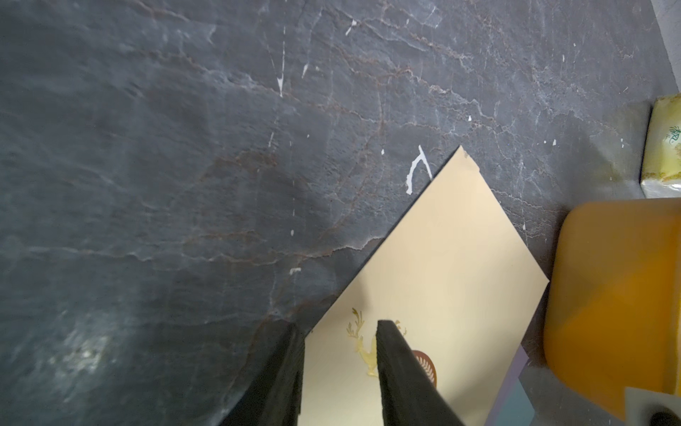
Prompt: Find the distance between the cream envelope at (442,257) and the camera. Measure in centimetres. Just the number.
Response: 13.4

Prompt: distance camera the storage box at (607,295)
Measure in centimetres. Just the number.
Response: 14.9

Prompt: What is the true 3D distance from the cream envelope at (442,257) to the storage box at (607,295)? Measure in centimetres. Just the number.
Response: 11.3

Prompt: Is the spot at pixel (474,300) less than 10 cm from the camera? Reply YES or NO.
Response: NO

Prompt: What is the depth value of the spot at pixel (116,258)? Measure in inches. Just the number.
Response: 2.8

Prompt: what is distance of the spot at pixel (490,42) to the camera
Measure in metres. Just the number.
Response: 0.153

